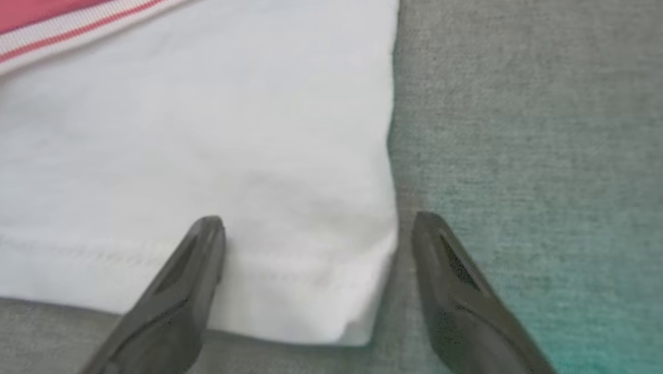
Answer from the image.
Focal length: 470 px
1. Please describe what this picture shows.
The picture shows two dark gripper fingers over a piece of white fabric with a stitched hem, which lies on a grey-green woven surface, with a red area and striped trim at the upper left.
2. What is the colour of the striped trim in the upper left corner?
White and red.
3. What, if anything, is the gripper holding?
Nothing appears to be firmly held.
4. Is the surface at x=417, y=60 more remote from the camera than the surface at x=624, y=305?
yep
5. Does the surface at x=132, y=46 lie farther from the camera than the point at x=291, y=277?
yep
